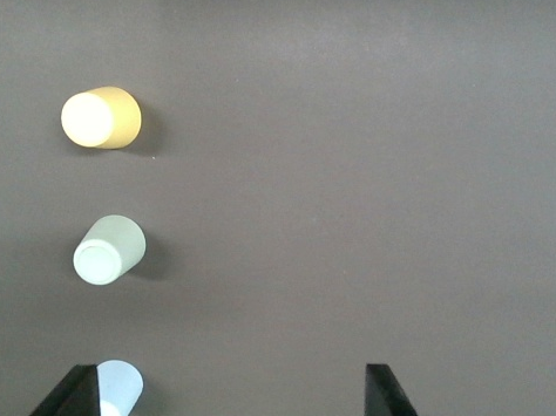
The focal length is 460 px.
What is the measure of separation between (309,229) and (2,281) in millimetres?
423

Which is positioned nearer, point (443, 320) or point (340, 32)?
point (340, 32)

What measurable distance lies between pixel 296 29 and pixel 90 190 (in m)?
0.33

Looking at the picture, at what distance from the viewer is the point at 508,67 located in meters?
0.58

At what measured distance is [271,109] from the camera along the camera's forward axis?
0.57 metres

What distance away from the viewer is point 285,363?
65.4 cm

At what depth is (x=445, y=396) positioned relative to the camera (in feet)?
2.25

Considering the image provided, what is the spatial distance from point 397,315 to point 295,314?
0.14 m

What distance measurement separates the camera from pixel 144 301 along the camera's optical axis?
61.6cm

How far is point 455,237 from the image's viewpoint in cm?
62.9

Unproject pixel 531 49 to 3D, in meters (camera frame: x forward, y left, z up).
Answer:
(0.579, -0.312, 0.195)

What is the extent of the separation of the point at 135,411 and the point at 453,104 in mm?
617

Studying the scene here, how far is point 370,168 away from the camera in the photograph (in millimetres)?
598

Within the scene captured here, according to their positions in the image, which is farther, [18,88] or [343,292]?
[343,292]

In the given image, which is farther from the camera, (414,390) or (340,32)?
(414,390)

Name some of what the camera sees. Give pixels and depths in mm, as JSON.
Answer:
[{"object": "blue cup", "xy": [116, 397], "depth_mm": 569}]

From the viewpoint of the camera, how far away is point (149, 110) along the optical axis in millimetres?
559

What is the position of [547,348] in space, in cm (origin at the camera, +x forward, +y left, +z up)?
(68.0, -39.6, -20.8)
